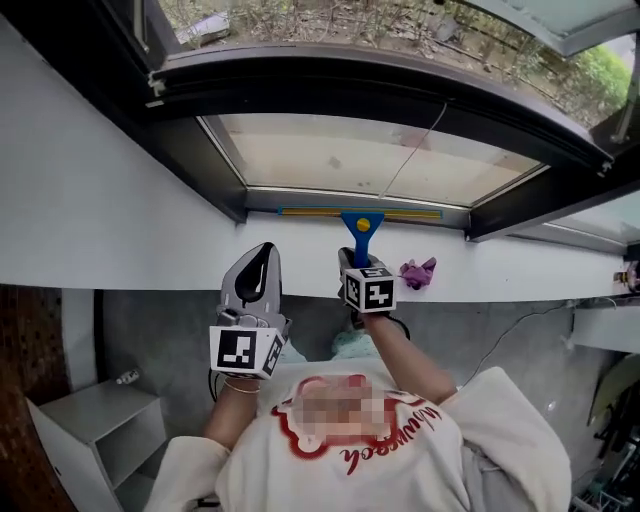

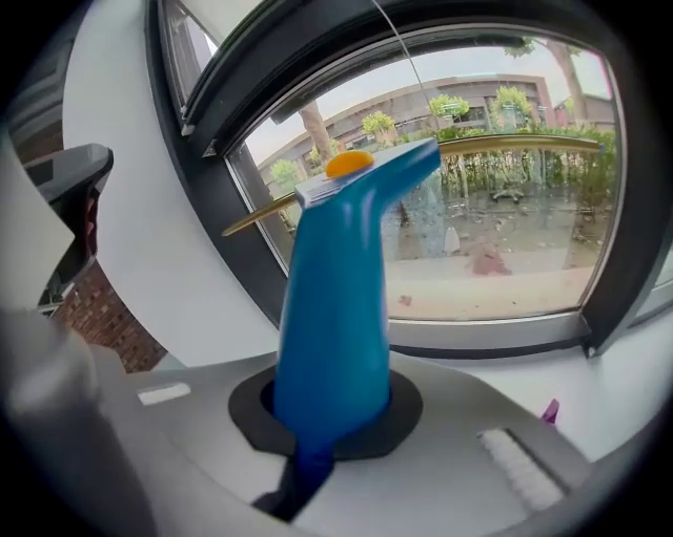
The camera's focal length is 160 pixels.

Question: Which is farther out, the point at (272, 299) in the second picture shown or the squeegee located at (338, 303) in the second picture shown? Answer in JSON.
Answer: {"estimate": "point at (272, 299) in the second picture shown"}

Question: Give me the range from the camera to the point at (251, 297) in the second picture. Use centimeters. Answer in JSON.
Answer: {"estimate_cm": 42.7}

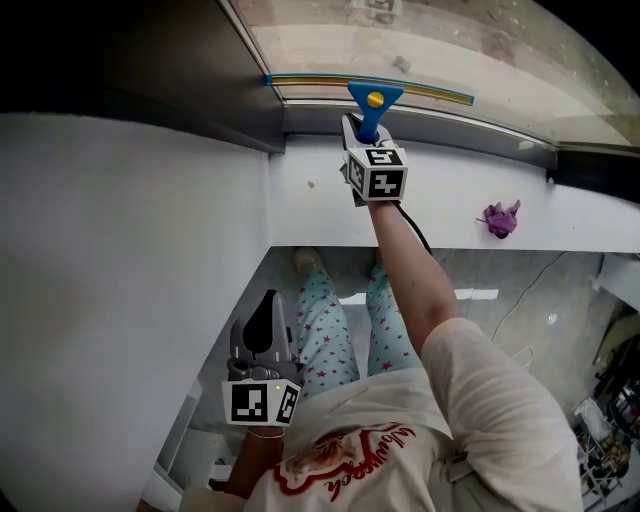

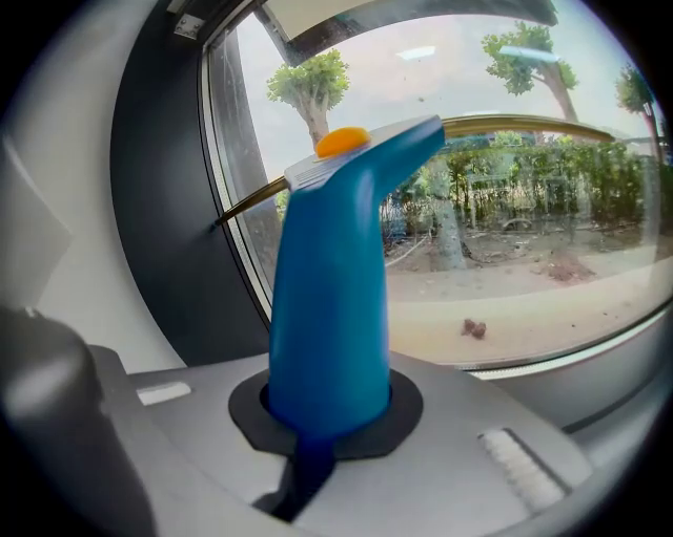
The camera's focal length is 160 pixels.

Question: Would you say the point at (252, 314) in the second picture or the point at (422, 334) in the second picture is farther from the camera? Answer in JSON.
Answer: {"estimate": "point at (252, 314) in the second picture"}

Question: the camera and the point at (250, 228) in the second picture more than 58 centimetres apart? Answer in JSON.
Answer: {"estimate": false}

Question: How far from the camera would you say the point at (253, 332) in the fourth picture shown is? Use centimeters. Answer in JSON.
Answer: {"estimate_cm": 19.3}

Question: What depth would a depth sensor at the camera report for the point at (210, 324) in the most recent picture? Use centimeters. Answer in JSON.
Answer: {"estimate_cm": 14.5}

